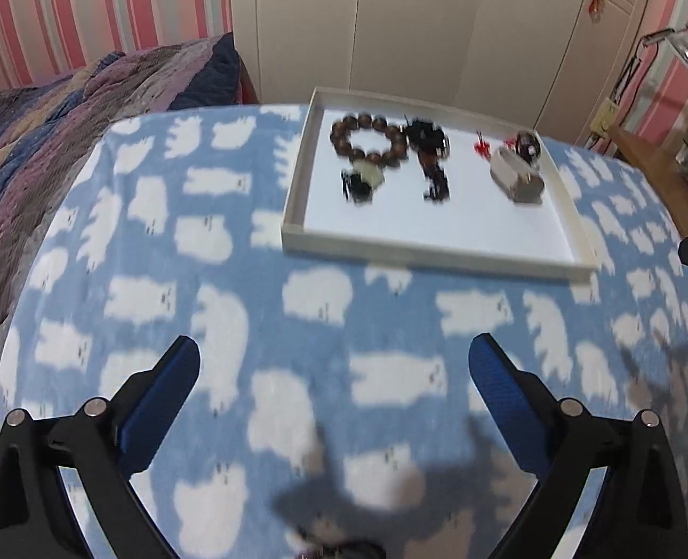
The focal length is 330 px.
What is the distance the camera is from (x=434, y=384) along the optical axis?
0.245 metres

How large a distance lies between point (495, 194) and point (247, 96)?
3.305ft

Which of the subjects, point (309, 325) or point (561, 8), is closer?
point (309, 325)

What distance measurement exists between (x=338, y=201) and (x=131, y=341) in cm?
23.6

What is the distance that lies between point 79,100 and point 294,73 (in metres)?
0.828

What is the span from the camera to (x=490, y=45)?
85.6 cm

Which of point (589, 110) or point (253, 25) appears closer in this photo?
point (253, 25)

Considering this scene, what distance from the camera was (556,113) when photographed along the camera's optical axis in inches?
42.01

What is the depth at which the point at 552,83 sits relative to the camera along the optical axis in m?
0.944

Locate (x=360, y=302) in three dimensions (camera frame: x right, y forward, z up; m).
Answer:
(0.014, 0.275, -0.019)

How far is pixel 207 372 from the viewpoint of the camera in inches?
9.00

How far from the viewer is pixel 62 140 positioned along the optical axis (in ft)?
2.149

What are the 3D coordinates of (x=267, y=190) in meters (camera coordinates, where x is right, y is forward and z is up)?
(-0.078, 0.323, 0.090)

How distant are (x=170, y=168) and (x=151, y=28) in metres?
1.617

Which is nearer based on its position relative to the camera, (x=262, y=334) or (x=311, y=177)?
(x=262, y=334)

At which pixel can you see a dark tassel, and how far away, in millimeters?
[431,155], 365 millimeters

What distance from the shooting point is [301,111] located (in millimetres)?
401

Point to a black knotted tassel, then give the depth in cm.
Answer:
(359, 188), 31.6 cm

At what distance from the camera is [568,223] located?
0.337 m
